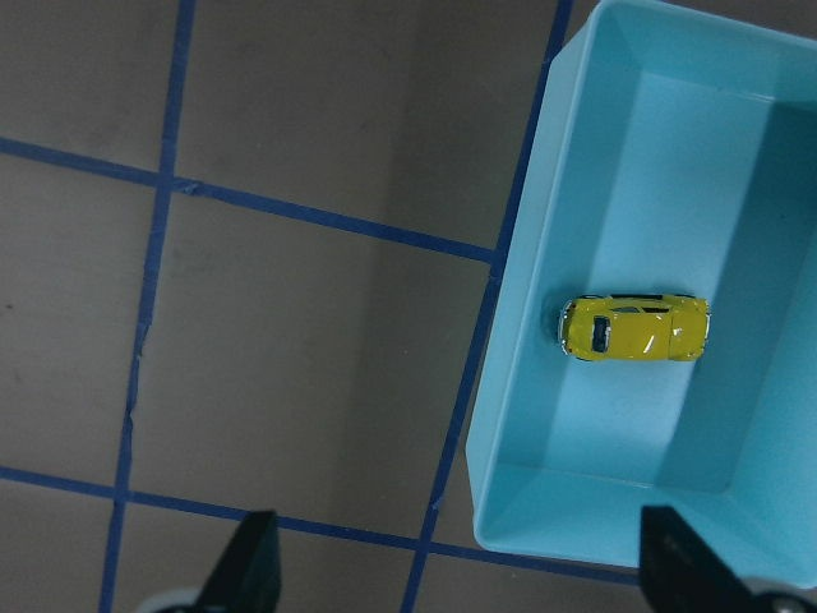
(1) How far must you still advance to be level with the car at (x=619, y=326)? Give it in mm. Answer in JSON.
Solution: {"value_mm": 252}
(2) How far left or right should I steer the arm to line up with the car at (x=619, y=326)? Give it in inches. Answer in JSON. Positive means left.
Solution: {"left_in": -5.1}
